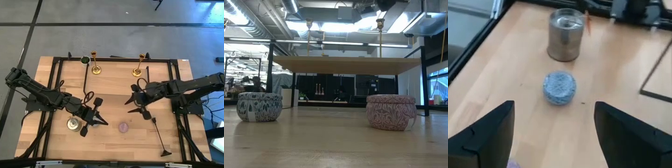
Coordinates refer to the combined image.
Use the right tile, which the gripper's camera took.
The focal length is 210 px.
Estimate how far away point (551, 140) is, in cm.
36.0
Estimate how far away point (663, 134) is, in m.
0.071
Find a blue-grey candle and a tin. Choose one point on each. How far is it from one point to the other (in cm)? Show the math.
Blue-grey candle: at (559, 87), depth ≈ 38.4 cm
Tin: at (565, 35), depth ≈ 42.7 cm
Gap in the image plane ≈ 10.4 cm
Depth gap = 42.7 − 38.4 = 4.3 cm
Total distance = √(gap in the image plane² + depth gap²) = √(10.4² + 4.3²) = 11.3 cm
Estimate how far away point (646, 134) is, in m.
0.070
